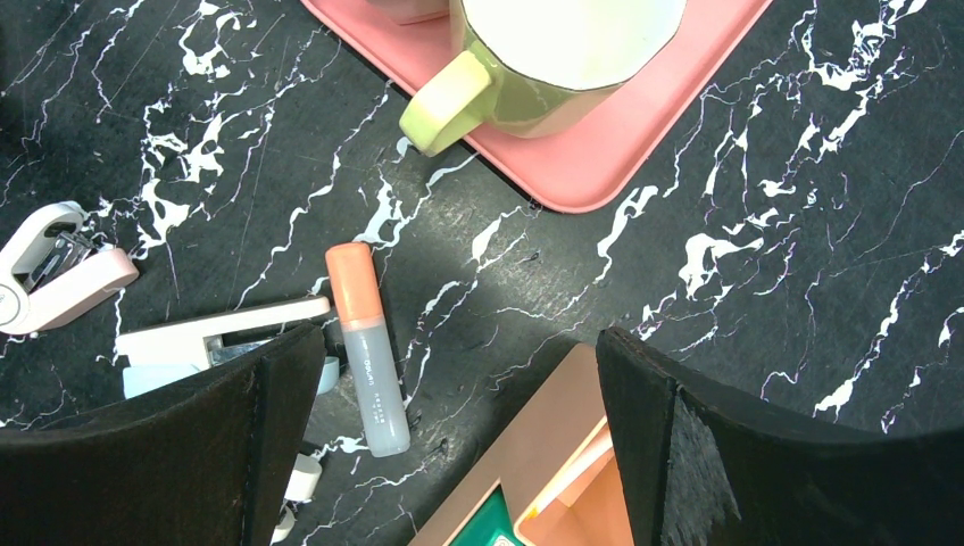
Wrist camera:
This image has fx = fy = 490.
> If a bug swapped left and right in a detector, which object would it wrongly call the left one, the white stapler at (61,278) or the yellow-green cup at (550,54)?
The yellow-green cup.
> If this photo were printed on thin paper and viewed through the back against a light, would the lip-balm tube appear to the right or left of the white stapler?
Left.
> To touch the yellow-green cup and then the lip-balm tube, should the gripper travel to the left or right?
Left.
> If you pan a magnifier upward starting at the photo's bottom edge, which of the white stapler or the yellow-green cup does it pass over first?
The white stapler.
